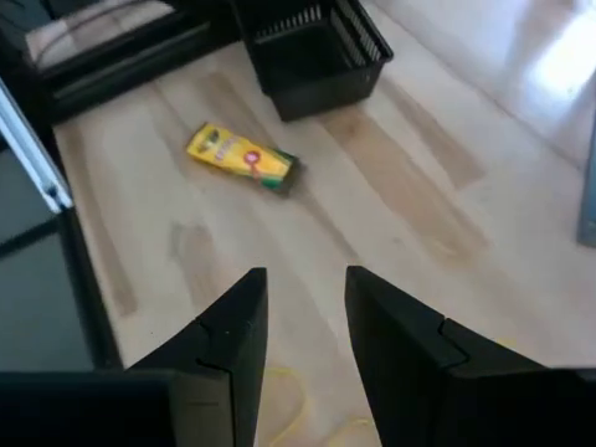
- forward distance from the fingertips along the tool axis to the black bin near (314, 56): 14in
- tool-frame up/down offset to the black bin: 3in up
